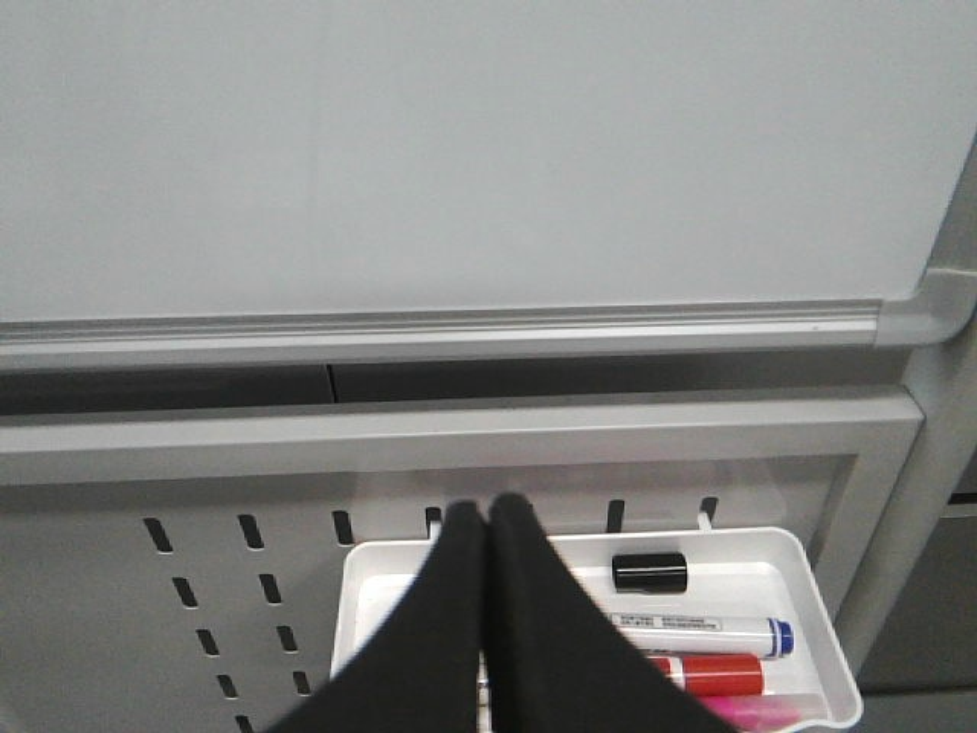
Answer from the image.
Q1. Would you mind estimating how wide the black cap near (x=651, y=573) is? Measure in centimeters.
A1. Approx. 1.7 cm

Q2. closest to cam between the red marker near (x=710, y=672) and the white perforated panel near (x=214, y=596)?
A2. The red marker

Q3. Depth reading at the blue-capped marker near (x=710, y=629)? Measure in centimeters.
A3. Approx. 30.5 cm

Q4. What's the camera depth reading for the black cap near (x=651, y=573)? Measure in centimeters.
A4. Approx. 33.0 cm

